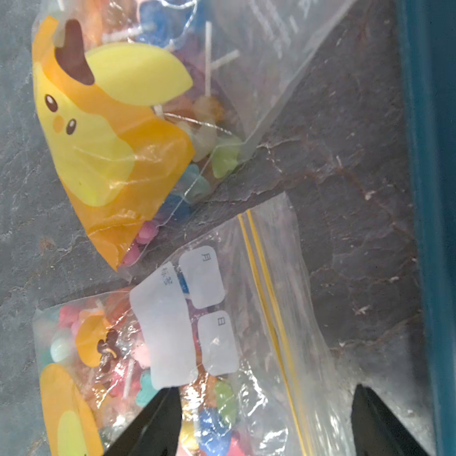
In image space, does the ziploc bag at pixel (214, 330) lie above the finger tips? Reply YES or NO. YES
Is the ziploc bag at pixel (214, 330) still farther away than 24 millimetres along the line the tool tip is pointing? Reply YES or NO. YES
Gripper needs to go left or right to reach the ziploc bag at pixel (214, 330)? left
